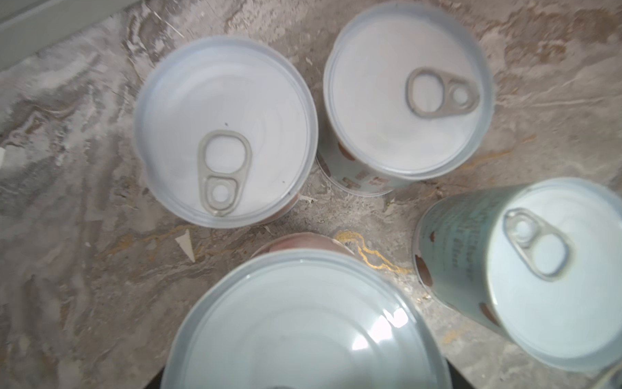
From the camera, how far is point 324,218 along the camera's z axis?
0.155 metres

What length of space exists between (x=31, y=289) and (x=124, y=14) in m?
0.179

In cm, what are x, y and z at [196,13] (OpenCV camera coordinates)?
(-8.1, -11.9, 16.4)

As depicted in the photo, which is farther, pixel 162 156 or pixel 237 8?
pixel 237 8

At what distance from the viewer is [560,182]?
0.339 feet

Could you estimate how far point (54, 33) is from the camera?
5.86 inches

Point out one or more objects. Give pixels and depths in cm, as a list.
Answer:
- pink-sided short can [302, 328]: 5.9 cm

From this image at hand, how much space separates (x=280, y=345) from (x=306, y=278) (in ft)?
0.057

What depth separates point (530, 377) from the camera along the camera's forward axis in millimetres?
155

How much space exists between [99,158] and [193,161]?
106mm

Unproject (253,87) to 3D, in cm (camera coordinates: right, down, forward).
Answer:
(-2.4, -4.2, 9.8)

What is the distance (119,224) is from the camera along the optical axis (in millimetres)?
145

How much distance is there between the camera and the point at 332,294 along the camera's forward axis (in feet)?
0.197

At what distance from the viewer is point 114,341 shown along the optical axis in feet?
0.451

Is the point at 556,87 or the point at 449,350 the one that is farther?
the point at 556,87

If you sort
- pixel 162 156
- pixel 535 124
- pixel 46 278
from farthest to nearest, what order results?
pixel 535 124
pixel 46 278
pixel 162 156

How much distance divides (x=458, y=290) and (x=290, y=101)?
11.7cm

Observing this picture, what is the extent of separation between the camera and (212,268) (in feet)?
0.481
